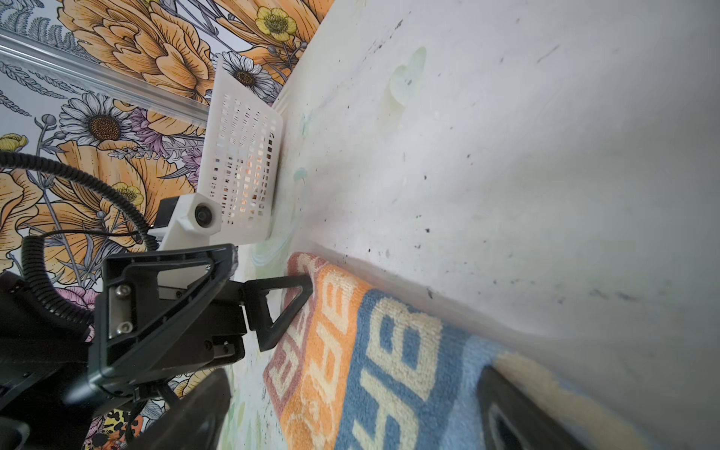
Q: What's the camera depth reading for the spot at (75, 311) (inches)?
A: 8 inches
Q: Can you estimate how far the spot at (375, 78) is from the spot at (53, 236) (inches)?
A: 28 inches
Q: Camera-to-spot at (432, 212) range (inches)?
A: 5 inches
Q: From this vantage point, how far off is the spot at (53, 236) (inches)?
A: 20 inches
Q: Say the depth of the spot at (375, 78). I need it in inches.
A: 8 inches
